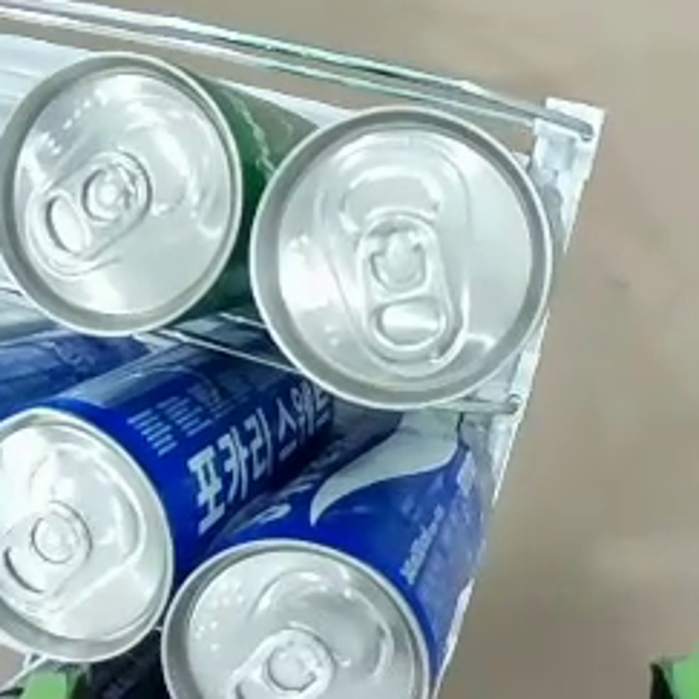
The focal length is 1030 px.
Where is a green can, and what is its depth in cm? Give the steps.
Position in the image: (130, 174)
Edges: (80, 328), (181, 71)
Size in pixels = √((181 - 80)² + (328 - 71)²) = 276 px
True size ≈ 5.1 cm
Distance from the camera = focal length · true size / size in pixels = 1030 · 5.1 / 276 = 19.0 cm
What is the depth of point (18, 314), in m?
0.34
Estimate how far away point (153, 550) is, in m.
0.19
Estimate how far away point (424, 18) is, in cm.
30.6
